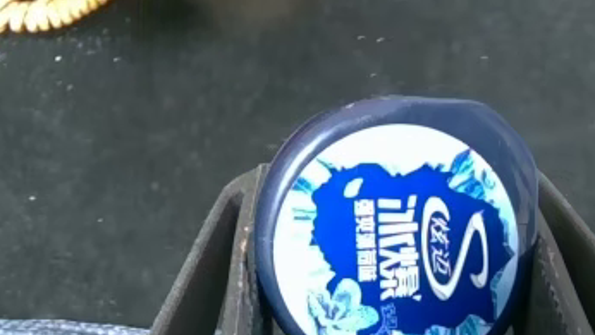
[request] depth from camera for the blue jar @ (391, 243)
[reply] About 87 mm
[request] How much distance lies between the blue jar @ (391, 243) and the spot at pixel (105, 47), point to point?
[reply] About 125 mm
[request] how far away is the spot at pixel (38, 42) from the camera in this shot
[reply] About 173 mm
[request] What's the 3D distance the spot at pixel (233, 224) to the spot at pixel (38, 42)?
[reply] About 106 mm
